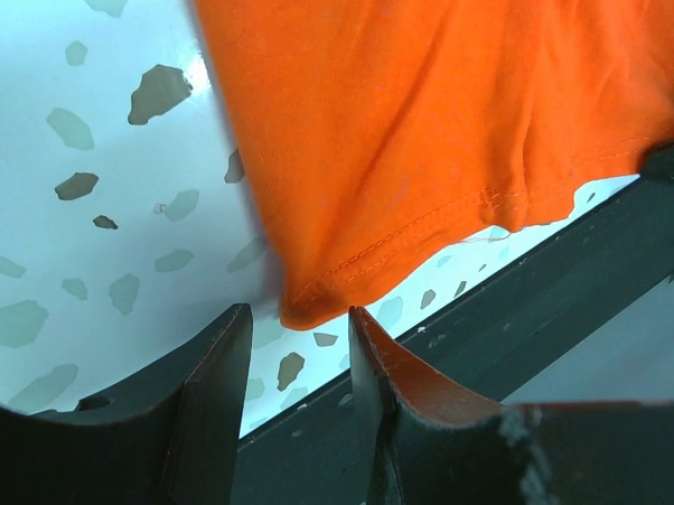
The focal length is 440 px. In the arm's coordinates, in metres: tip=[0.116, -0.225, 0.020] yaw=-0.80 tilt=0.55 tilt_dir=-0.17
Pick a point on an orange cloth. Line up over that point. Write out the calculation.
Orange cloth: pixel (417, 108)
Spot straight below the gripper: (292, 303)
Gap right in the picture ≈ 0.046 m
Gap up in the picture ≈ 0.062 m
Picture right, in the arm's axes = (cos(yaw), sin(yaw)) = (cos(-0.80), sin(-0.80)) = (0.697, -0.717)
Picture up, in the arm's axes = (-sin(yaw), cos(yaw)) = (0.717, 0.697)
Move = gap right * picture right + gap up * picture up = 0.046 * (0.697, -0.717) + 0.062 * (0.717, 0.697) = (0.077, 0.010) m
New position = tip + move = (0.116, -0.225) + (0.077, 0.010) = (0.193, -0.215) m
Distance to move = sqrt(0.077^2 + 0.010^2) = 0.078 m
Lined up before the move (within 0.02 m)? 0.078 >= 0.02, so no
